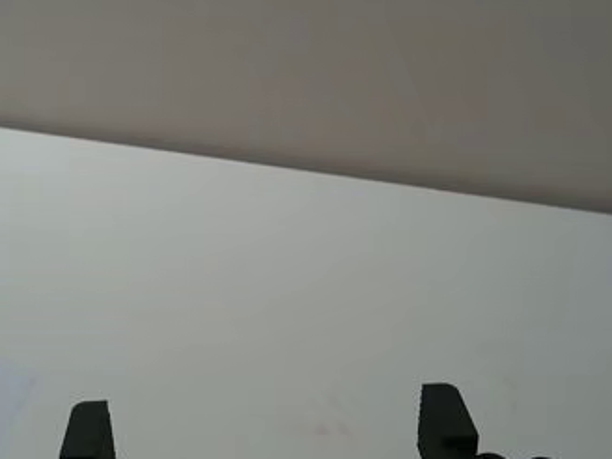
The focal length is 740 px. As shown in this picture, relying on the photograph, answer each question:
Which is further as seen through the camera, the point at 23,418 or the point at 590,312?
the point at 590,312

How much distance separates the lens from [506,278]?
381mm

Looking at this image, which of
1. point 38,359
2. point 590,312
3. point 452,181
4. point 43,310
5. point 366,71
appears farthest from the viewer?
point 452,181

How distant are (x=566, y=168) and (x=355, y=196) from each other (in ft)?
0.39

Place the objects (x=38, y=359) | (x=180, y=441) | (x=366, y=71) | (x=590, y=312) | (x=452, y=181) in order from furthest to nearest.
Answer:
(x=452, y=181)
(x=366, y=71)
(x=590, y=312)
(x=38, y=359)
(x=180, y=441)

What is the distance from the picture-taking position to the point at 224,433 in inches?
11.53

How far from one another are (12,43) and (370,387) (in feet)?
0.96

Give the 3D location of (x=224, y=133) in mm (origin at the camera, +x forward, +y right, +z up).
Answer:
(445, -50, 58)

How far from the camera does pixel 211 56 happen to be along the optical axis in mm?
412

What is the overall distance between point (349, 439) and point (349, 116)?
0.642ft

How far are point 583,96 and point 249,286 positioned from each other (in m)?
0.20

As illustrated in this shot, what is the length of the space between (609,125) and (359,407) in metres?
0.21

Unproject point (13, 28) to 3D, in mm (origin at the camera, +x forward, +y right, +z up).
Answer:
(422, -173, 119)

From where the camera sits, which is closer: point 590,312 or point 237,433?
point 237,433

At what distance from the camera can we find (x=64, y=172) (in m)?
0.43

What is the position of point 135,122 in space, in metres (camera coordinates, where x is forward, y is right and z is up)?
(0.449, -0.106, 0.067)

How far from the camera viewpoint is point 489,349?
1.120 feet

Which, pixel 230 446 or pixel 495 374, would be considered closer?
pixel 230 446

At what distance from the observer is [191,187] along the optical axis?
0.42m

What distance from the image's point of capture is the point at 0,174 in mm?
424

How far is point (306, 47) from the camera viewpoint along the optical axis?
0.40m

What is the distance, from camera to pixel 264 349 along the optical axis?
1.093 ft
